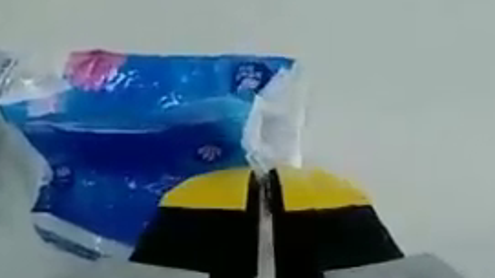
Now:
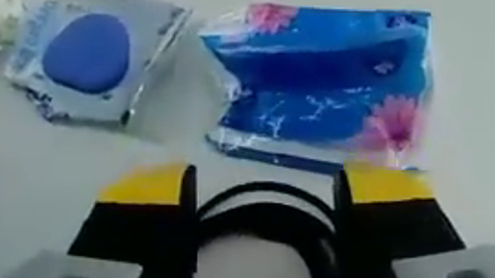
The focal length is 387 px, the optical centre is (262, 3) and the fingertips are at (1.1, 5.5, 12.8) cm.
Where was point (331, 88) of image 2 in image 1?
[152, 174]
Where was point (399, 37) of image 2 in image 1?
[216, 118]
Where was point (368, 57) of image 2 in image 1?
[187, 139]
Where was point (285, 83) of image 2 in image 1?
[98, 163]
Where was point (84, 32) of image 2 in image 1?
out of view
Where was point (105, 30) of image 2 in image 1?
out of view
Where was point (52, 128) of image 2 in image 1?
out of view
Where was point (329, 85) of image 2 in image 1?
[148, 170]
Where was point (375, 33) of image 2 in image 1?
[194, 109]
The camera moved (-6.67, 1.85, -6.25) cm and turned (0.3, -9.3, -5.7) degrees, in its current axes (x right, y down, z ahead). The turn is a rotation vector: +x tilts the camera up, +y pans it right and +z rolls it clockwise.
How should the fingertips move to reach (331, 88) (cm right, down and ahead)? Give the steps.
In image 1: (152, 174)
Lens distortion: too large to triangulate
Depth by eye: about 21.0 cm
Right of the camera: about 3.9 cm
Down from the camera: about 4.7 cm
From the fingertips = (right, down, depth) - fingertips = (3.9, 4.7, 21.0) - (1.1, 5.5, 12.8) = (2.8, -0.8, 8.2) cm
Would the fingertips close on that exact spot? no
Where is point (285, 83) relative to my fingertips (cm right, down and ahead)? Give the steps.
In image 1: (98, 163)
Lens distortion: too large to triangulate
Depth by eye: about 21.9 cm
Right of the camera = (x - centre x) * depth / focal length = (285 - 262) * 21.9 / 387 = 1.3 cm
Down from the camera = (y - centre y) * depth / focal length = (83 - 3) * 21.9 / 387 = 4.5 cm
From the fingertips = (right, down, depth) - fingertips = (1.3, 4.5, 21.9) - (1.1, 5.5, 12.8) = (0.2, -1.0, 9.1) cm
Would the fingertips close on that exact spot? no
